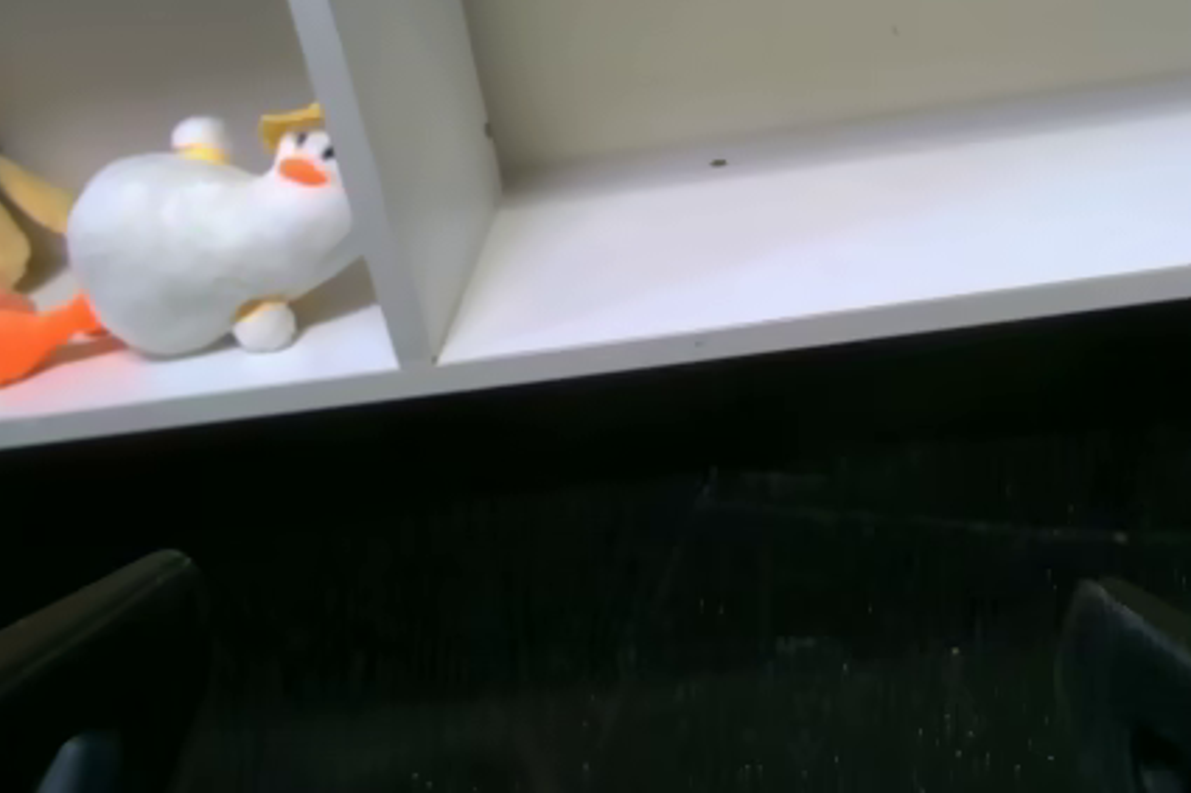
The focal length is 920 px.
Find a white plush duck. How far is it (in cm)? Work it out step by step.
Pixel: (205, 242)
Edge pixels: (138, 157), (164, 354)
Span in the image = √((164 - 138)² + (354 - 157)²) = 199 px
Actual span ≈ 7.4 cm
Depth = focal length · actual span / span in the image = 920 · 7.4 / 199 = 34.2 cm
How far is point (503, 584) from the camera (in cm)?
35.8
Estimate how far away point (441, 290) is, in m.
0.340
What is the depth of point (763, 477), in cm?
38.7
